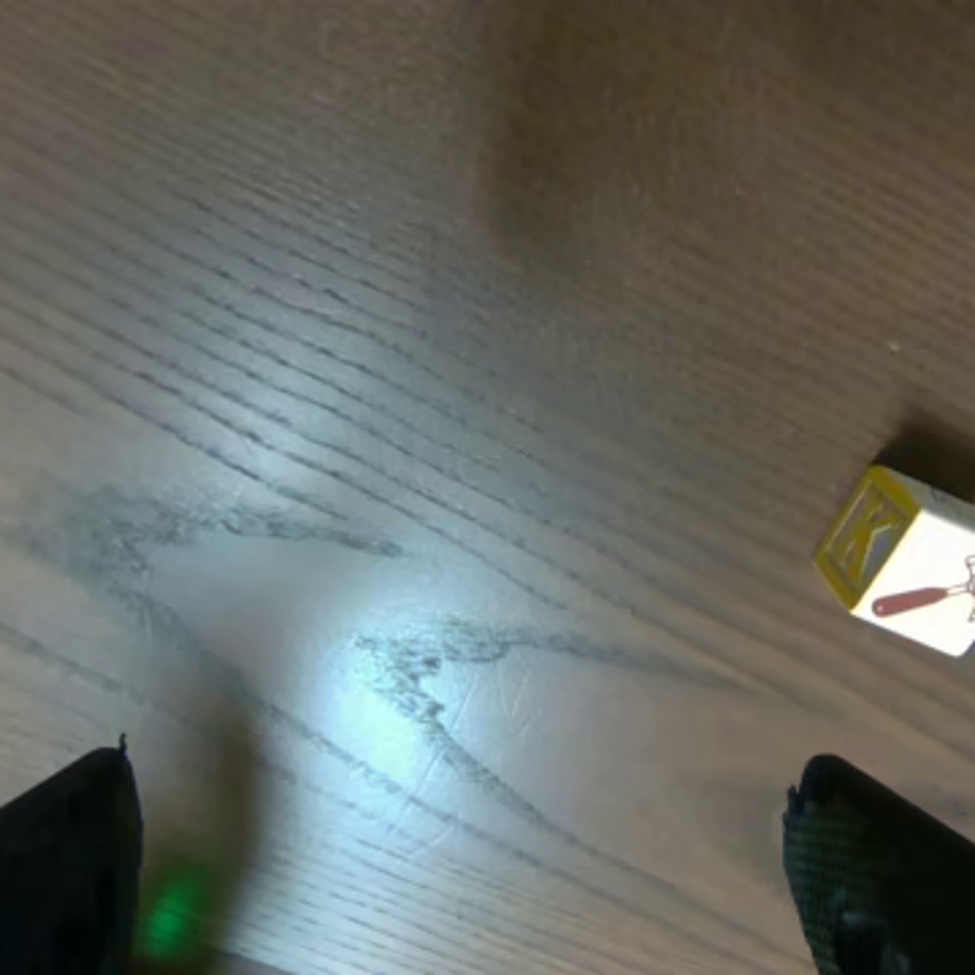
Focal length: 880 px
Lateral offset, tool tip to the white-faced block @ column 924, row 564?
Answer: right 105 mm
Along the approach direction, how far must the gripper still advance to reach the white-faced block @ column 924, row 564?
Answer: 101 mm
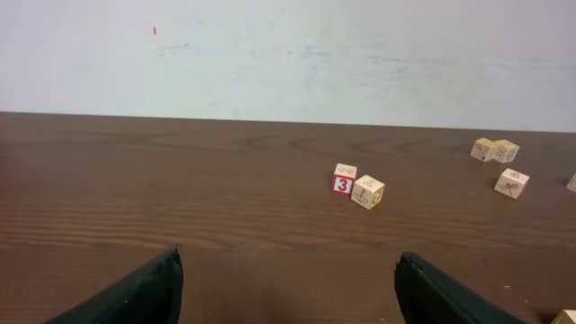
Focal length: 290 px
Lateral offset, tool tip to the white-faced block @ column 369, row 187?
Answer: right 103 mm
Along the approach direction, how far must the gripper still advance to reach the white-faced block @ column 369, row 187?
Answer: 257 mm
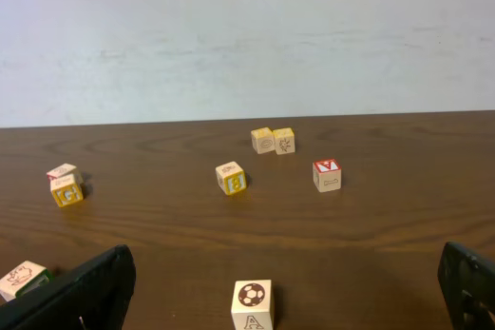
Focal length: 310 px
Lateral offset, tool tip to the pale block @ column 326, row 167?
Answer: right 55 mm
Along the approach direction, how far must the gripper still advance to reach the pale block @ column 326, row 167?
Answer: 274 mm
